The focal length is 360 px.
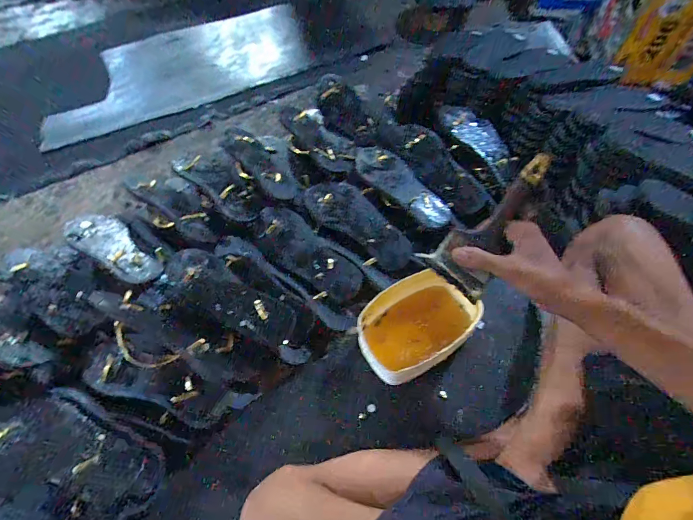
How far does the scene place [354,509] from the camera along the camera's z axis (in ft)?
1.41

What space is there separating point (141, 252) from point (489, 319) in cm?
61.4

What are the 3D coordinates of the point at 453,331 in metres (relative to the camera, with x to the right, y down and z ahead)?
(0.177, 0.118, 0.587)

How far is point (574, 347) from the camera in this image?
0.50 meters

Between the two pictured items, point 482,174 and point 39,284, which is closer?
point 39,284

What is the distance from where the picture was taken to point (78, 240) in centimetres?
64.4

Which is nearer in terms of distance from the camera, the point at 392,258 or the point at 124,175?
the point at 392,258

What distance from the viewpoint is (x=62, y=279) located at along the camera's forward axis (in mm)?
606

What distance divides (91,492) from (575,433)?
0.64m

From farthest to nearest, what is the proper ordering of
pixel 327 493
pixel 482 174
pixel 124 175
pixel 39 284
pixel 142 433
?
pixel 124 175 → pixel 482 174 → pixel 39 284 → pixel 142 433 → pixel 327 493

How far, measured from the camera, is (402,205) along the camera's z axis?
67.1 centimetres

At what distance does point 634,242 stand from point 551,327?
170 mm

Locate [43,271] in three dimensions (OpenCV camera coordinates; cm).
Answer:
(-54.2, 2.0, 63.6)

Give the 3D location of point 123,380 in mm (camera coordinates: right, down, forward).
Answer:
(-336, 181, 536)

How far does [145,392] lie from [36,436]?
0.539ft

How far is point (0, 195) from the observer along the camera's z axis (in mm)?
877

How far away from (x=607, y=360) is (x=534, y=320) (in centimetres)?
9.9

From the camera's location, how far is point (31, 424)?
1.719 ft

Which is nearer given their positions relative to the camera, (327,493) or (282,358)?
(327,493)

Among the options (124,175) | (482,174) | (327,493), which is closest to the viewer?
(327,493)

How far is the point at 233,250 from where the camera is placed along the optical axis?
0.65m

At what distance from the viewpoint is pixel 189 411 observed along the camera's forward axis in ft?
1.79

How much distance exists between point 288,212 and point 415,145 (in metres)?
0.31
